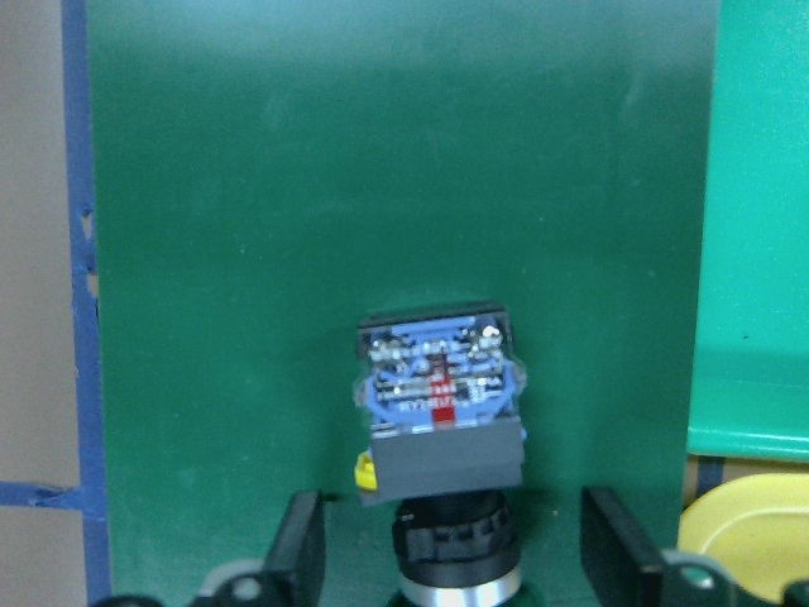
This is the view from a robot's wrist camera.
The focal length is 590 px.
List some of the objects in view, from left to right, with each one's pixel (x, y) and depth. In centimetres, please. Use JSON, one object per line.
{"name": "blue electronic device", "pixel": [440, 391], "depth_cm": 13.0}
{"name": "black cylindrical knob", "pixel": [456, 540], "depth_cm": 13.1}
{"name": "green plastic tray", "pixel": [751, 386], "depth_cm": 21.9}
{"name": "yellow plastic bowl", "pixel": [756, 526], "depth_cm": 22.7}

